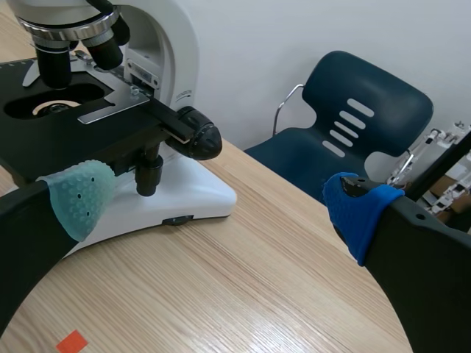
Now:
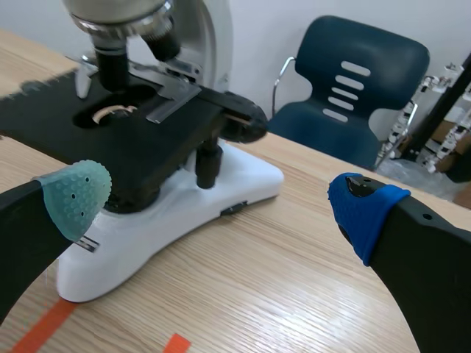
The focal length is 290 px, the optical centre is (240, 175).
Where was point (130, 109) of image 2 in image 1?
[74, 106]
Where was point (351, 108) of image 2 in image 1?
[350, 145]
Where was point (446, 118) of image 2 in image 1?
[447, 174]
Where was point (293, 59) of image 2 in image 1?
[301, 86]
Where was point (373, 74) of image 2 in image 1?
[376, 116]
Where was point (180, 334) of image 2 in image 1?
[80, 332]
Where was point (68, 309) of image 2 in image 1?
out of view
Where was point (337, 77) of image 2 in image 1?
[341, 112]
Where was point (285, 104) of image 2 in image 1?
[287, 127]
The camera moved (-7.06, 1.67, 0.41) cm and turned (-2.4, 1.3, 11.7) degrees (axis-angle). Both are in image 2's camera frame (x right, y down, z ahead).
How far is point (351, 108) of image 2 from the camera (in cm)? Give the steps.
Same point in image 1: (350, 145)
Lens distortion: small
Without the rotation = (350, 145) rotated by (2.4, -1.3, -11.7) degrees = (334, 112)
Parallax in x = 334 - 351 = -17 px
Pixels from centre = 334 - 240 = 94 px
Depth = (focal length * move right - pixels from centre * move ahead) / parallax = (290 * (-7.06) - 94 * 0.41) / (-17) = (-2047.4 - 38.54) / (-17) = -2085.94 / (-17) = 122.7 cm
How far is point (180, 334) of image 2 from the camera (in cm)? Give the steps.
Same point in image 1: (80, 332)
Lens distortion: small
Without the rotation = (80, 332) rotated by (2.4, -1.3, -11.7) degrees = (109, 348)
Parallax in x = 109 - 180 = -71 px
Pixels from centre = 109 - 240 = -131 px
Depth = (focal length * move right - pixels from centre * move ahead) / parallax = (290 * (-7.06) - (-131) * 0.41) / (-71) = (-2047.4 - (-53.71)) / (-71) = -1993.69 / (-71) = 28.1 cm
